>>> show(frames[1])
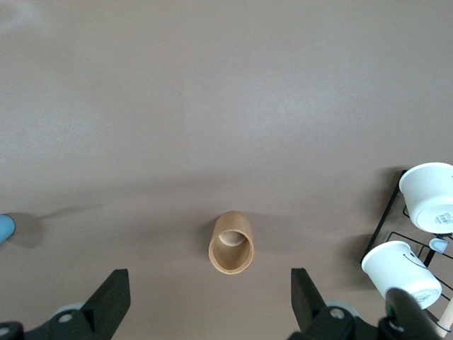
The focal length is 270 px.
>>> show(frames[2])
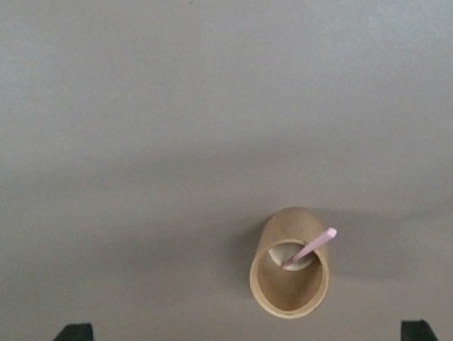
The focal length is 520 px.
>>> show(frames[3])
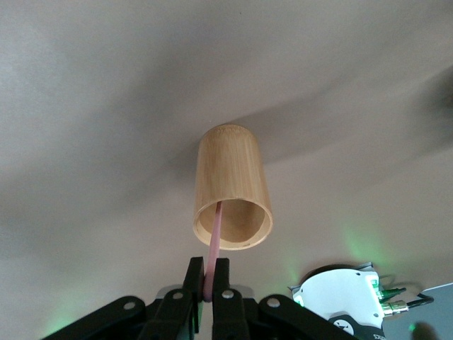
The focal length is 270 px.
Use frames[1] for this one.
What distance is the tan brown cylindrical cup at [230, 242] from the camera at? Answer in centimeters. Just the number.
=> 58.8
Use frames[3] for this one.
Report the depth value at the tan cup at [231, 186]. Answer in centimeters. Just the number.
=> 25.6
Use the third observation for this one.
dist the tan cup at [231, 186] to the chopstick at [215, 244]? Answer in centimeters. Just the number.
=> 7.5
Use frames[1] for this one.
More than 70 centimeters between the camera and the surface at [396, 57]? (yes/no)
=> No
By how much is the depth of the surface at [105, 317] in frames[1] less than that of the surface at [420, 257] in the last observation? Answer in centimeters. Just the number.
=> 44.4
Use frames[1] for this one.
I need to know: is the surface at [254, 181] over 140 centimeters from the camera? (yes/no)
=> No
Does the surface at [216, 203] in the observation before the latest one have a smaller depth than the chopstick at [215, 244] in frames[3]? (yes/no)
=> No
